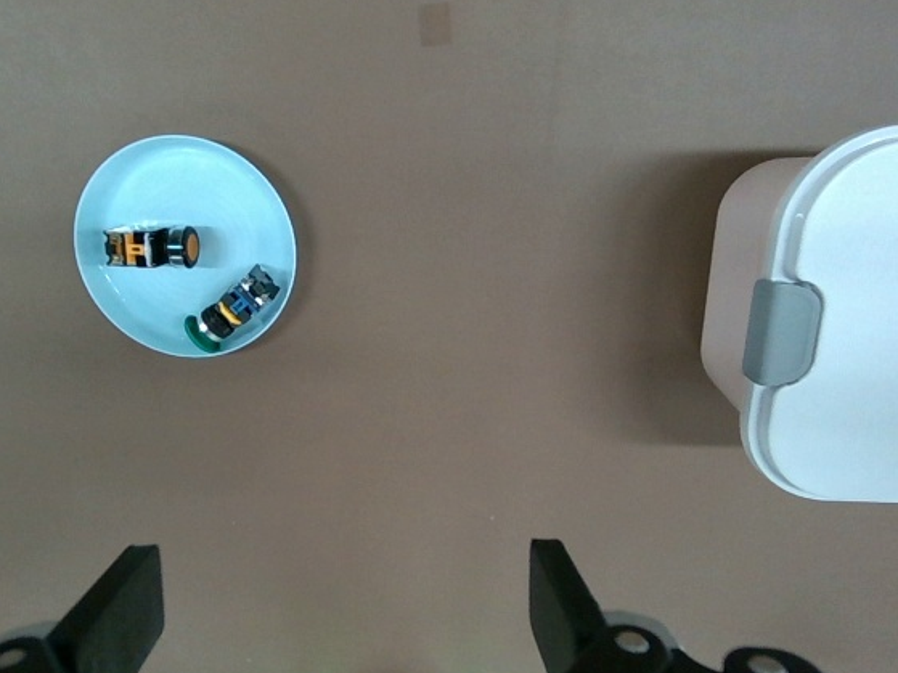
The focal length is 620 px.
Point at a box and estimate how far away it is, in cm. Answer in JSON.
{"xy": [816, 346], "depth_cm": 36.7}
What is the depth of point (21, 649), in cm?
10.6
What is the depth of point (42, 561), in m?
0.629
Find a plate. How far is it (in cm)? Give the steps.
Pixel: (129, 304)
Endpoints: (74, 246), (296, 246)
Span in the image = 296 − 74 = 222 px
Physical span ≈ 18.7 cm
Depth = focal length × physical span / span in the image = 620 × 18.7 / 222 = 52.2 cm
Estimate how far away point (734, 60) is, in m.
0.468
